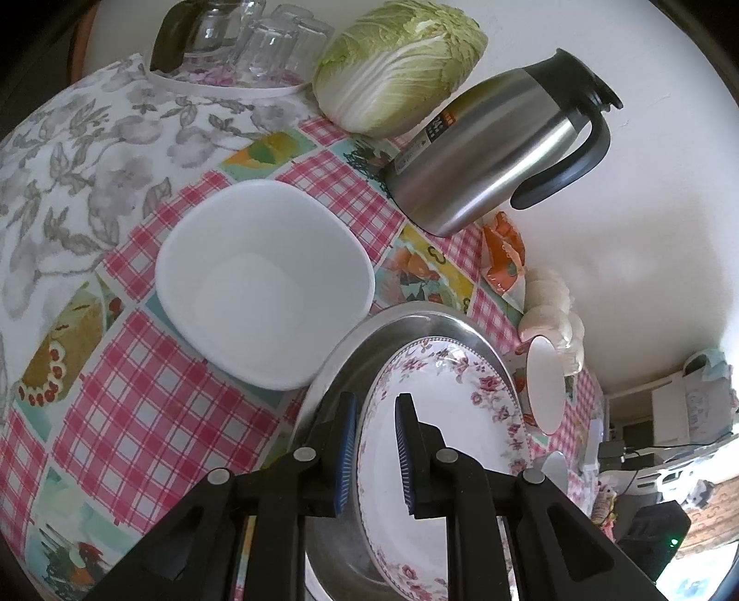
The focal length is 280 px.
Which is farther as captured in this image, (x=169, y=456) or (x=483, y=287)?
(x=483, y=287)

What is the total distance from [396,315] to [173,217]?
177 mm

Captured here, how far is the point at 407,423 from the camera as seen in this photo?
0.309 feet

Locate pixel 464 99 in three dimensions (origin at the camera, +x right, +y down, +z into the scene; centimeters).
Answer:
(9.0, -22.4, 20.5)

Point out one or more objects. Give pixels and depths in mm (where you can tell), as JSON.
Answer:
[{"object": "checked tablecloth", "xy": [139, 416], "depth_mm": 118}, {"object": "floral-rimmed plate", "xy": [463, 416], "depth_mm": 205}, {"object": "square white dish", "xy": [263, 282], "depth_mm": 185}, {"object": "steel thermos jug", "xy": [499, 153], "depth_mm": 218}, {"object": "napa cabbage", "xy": [397, 65]}, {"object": "steel pan", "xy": [351, 365], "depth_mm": 138}]

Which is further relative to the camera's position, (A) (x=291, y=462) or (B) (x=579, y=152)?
(B) (x=579, y=152)

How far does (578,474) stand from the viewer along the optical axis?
0.401 metres

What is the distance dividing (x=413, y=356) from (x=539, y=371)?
17.9 centimetres

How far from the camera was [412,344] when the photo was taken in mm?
159

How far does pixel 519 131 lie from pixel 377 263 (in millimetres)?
192

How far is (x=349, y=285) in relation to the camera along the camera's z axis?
0.167 metres

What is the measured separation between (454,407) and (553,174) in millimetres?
203

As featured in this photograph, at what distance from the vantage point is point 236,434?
0.150m

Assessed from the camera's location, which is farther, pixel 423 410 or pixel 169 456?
pixel 423 410

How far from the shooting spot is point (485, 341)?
217mm

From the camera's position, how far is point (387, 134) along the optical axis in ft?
0.968

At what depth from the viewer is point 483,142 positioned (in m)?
0.216

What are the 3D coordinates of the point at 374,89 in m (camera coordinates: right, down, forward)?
(0.001, -0.238, 0.213)
